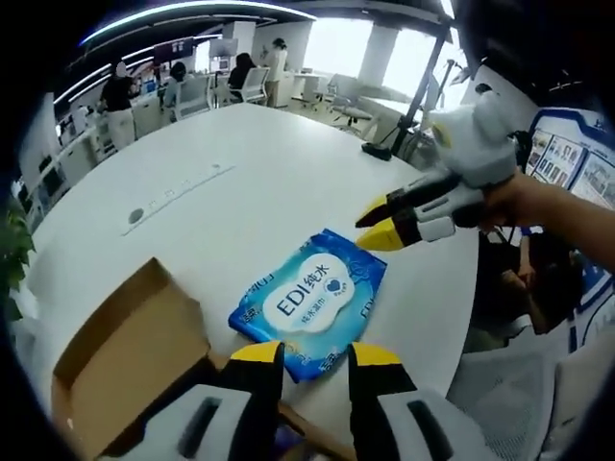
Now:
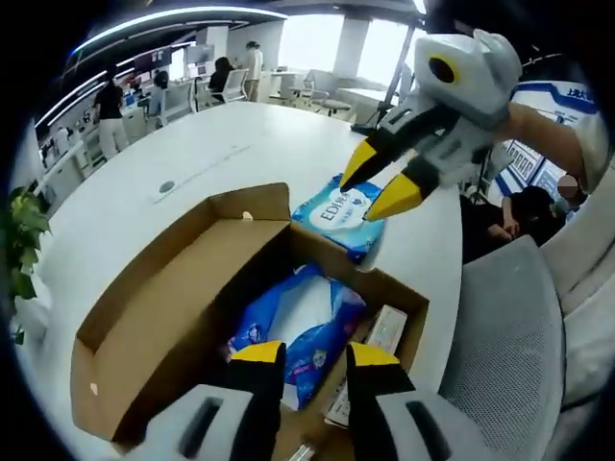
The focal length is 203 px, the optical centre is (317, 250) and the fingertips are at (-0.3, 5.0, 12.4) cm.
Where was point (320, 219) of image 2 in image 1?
[276, 311]
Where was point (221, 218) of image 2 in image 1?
[170, 283]
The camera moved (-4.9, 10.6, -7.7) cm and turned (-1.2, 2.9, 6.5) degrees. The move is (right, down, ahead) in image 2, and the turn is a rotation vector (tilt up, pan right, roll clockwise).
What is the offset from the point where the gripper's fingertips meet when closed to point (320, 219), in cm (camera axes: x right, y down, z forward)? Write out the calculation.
Same point in image 1: (276, 311)
Lens distortion: small
With the camera's turn undone = (276, 311) rotated by (1.2, -2.9, -6.5) degrees = (273, 312)
Shift in y = 312 − 219 = 93 px
Pixels from centre = 312 − 250 = 62 px
Depth = (focal length × move down − pixels from centre × move ahead) / shift = (203 × 10.6 − 62 × (-7.7)) / 93 = (2151.8 − (-477.4)) / 93 = 2629.2 / 93 = 28.3 cm
Right of the camera = (x − centre x) × depth / focal length = (320 − 317) × 28.3 / 203 = 0.4 cm
Down from the camera = (y − centre y) × depth / focal length = (219 − 250) × 28.3 / 203 = -4.3 cm
From the fingertips = (right, down, depth) − fingertips = (0.4, -4.3, 28.3) − (-0.3, 5.0, 12.4) = (0.7, -9.3, 15.9) cm
Would the fingertips close on that exact spot? no
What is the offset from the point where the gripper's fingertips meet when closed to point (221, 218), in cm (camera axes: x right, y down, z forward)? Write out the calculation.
Same point in image 1: (170, 283)
Lens distortion: too large to triangulate
Depth by eye ≈ 27.1 cm
Right of the camera ≈ -14.0 cm
Down from the camera ≈ -4.7 cm
From the fingertips = (right, down, depth) − fingertips = (-14.0, -4.7, 27.1) − (-0.3, 5.0, 12.4) = (-13.7, -9.7, 14.7) cm
Would the fingertips close on that exact spot? no
